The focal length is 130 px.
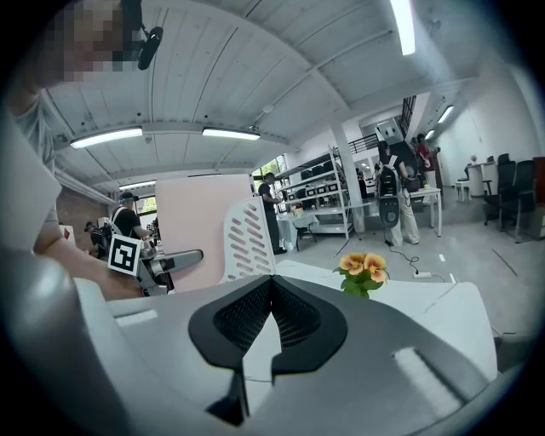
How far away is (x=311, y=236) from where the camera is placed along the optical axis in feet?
10.823

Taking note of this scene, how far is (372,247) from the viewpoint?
189.3 centimetres

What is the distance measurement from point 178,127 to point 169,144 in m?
0.833

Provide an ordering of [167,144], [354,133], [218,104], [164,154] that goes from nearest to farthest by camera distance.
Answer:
[218,104] → [167,144] → [164,154] → [354,133]

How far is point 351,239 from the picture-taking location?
2464 millimetres

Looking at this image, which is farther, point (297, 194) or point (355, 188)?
point (297, 194)

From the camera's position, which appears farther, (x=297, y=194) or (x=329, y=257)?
(x=297, y=194)

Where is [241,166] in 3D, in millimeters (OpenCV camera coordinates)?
(-1202, -1743, 4624)

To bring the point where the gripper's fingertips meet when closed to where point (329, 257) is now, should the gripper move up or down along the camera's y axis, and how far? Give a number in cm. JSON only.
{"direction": "down", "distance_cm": 70.8}

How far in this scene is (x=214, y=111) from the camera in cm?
183.7

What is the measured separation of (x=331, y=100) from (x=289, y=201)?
101.10 inches

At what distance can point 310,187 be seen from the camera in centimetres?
311.6

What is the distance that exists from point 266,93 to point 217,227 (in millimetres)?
2481

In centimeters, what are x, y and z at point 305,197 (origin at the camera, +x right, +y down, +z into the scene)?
(83.0, -40.6, 327.9)

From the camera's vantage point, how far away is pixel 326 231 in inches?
111.96

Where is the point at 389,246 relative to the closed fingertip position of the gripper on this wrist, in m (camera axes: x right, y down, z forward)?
(1.987, 0.524, 1.613)

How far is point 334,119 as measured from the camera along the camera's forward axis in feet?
8.249

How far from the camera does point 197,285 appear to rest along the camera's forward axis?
0.237 metres

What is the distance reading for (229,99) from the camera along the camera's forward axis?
1654 mm

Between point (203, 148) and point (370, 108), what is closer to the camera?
point (370, 108)

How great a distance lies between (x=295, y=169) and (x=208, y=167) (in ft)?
9.264

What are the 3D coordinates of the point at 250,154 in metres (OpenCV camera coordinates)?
(-0.766, -1.976, 4.125)

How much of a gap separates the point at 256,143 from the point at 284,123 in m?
1.061

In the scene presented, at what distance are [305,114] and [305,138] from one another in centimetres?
84.3

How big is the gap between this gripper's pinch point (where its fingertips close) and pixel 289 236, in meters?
2.480

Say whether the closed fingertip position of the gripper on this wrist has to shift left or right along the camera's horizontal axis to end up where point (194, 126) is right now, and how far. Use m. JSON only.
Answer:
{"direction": "left", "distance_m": 1.464}

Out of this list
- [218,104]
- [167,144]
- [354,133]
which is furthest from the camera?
[354,133]
